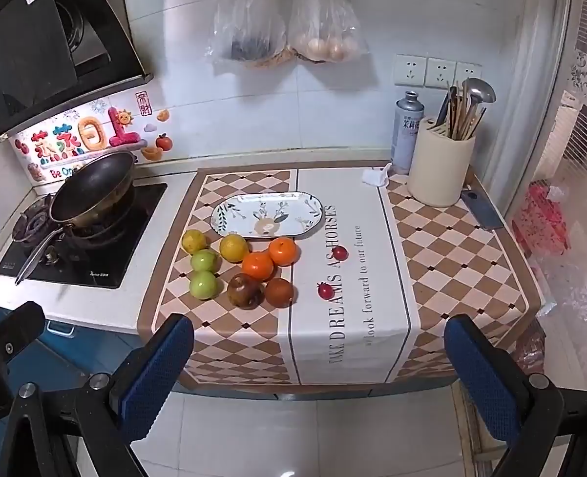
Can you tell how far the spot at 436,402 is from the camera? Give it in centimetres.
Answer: Close to 105.9 centimetres.
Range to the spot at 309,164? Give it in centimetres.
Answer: Looks like 91.6 centimetres.
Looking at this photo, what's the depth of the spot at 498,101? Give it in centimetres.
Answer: 67.2 centimetres, roughly.
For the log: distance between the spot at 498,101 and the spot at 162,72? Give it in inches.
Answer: ~38.9 inches
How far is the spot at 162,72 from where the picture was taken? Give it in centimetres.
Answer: Somewhere near 71.4 centimetres.
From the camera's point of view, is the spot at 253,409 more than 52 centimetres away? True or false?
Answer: true
